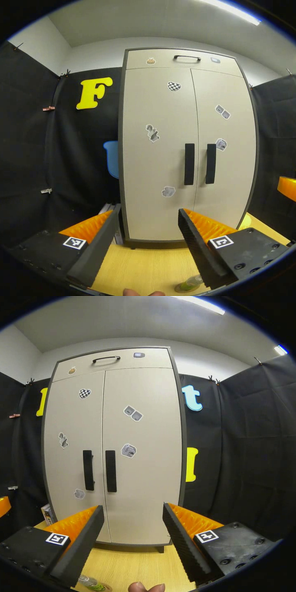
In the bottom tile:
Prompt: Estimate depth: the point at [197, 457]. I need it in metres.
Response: 1.114 m

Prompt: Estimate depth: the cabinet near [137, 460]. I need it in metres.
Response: 0.391 m

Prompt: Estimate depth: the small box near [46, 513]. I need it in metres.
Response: 0.439 m

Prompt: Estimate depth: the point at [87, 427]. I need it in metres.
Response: 0.384 m

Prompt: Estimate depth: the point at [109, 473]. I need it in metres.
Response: 0.361 m

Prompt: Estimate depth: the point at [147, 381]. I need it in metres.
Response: 0.411 m

